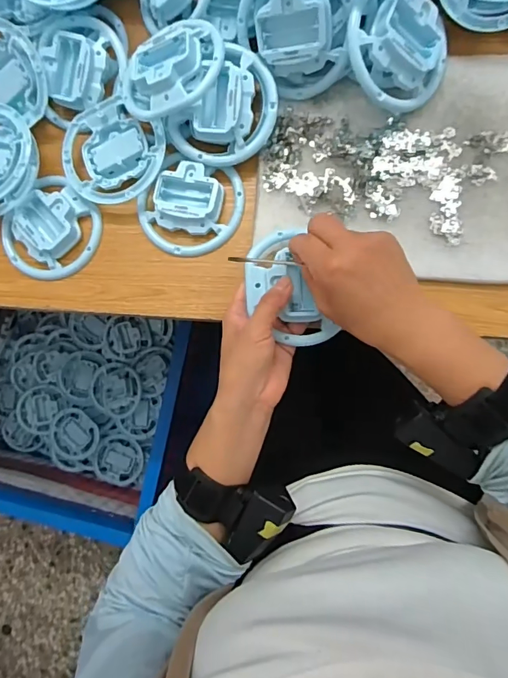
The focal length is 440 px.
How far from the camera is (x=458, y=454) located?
0.34m

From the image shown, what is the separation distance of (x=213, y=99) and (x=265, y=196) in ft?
0.32

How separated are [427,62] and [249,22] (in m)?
0.16

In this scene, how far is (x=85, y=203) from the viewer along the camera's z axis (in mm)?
436

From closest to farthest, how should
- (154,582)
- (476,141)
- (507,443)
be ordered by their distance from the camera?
(507,443) → (154,582) → (476,141)

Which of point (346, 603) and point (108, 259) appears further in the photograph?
point (108, 259)

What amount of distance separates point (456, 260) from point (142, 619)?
38.7 cm

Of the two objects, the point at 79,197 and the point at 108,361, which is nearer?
the point at 79,197

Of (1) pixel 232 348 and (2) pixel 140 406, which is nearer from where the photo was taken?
(1) pixel 232 348

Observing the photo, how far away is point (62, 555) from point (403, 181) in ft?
3.83

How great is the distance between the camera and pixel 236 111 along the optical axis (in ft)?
1.27

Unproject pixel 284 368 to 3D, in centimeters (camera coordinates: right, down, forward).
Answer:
(2.7, 2.6, 37.6)

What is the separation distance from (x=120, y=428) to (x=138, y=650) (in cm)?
60.0

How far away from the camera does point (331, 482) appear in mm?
417

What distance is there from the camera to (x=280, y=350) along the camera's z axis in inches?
15.01

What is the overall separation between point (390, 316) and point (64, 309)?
1.012 ft

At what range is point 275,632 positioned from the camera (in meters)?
0.25

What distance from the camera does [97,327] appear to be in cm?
92.0

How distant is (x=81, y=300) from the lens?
43.1 centimetres

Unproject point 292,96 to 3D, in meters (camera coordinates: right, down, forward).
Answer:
(0.036, -0.229, 0.413)

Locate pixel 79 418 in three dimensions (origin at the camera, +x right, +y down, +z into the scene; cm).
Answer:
(-35.1, 15.9, 88.1)

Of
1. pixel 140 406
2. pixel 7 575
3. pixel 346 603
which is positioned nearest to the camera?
pixel 346 603

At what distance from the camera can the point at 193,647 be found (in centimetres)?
27.5
